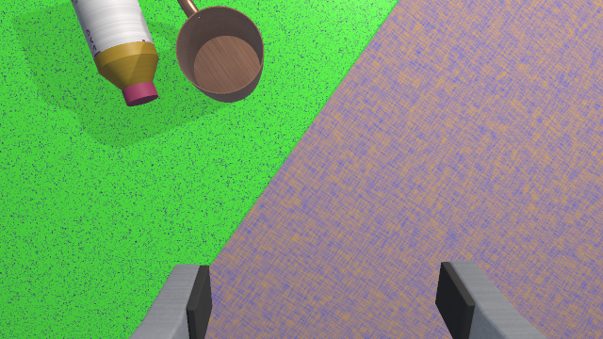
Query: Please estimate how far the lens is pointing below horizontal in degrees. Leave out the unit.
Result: 84
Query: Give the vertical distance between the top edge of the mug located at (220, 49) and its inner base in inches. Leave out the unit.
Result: 2.9
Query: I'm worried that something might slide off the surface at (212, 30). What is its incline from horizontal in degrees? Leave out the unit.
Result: 87
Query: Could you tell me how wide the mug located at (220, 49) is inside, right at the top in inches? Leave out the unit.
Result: 2.8
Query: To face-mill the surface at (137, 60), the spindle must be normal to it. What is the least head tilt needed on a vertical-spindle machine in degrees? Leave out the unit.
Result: 43
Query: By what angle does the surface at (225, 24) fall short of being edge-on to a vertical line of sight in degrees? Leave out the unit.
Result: 2
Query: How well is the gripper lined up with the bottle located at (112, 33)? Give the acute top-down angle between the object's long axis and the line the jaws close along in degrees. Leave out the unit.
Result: 70
